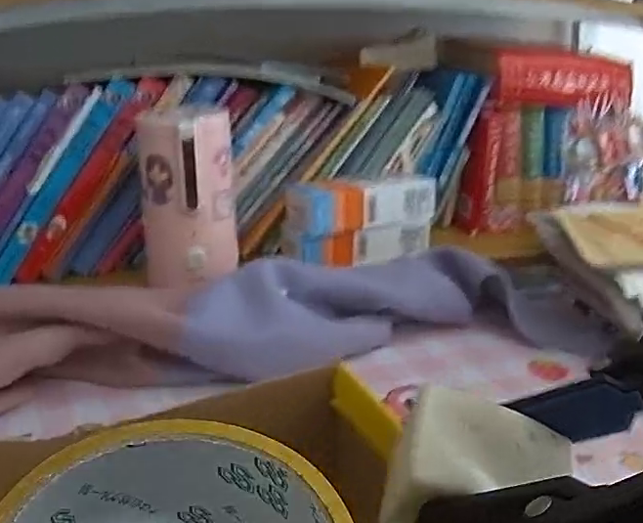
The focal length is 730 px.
**What depth would a depth sensor at the camera report for the surface at 483,203?**
Approximately 82.2 cm

**What depth would a depth sensor at the camera report for the surface at 70,316?**
Approximately 54.2 cm

**What depth would a depth sensor at the camera report for the surface at 360,315?**
Approximately 64.5 cm

**What depth would a depth sensor at the camera report for the surface at 112,25?**
Approximately 76.9 cm

**What depth would a depth sensor at the camera report for the surface at 63,182?**
Approximately 65.5 cm

